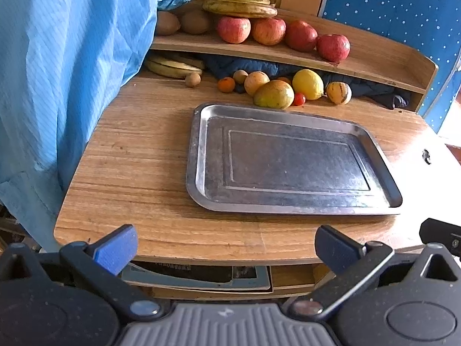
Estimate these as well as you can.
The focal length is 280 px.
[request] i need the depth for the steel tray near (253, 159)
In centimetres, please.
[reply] It's about 37.3 centimetres away.
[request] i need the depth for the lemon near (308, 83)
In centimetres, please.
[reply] It's about 49.1 centimetres away.
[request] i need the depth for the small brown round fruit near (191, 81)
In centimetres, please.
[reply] It's about 48.5 centimetres away.
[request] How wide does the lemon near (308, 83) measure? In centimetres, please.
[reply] Best guess: 6.3 centimetres.
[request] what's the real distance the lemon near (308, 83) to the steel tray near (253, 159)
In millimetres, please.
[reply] Just about 218 millimetres.
